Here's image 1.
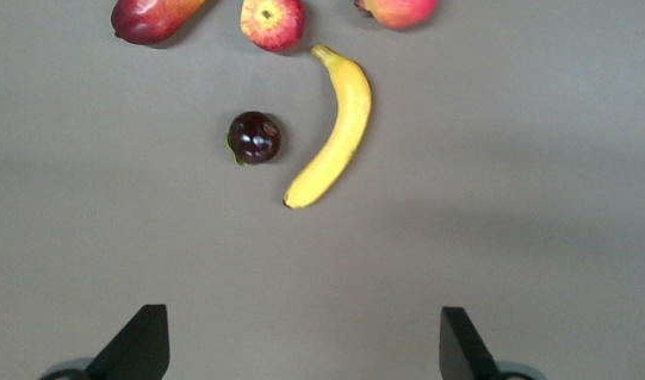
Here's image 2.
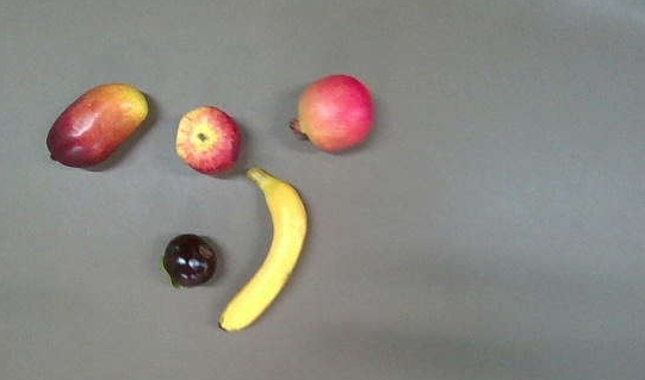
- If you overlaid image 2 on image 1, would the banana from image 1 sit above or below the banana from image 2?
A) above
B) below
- A
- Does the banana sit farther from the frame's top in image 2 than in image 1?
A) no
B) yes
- B
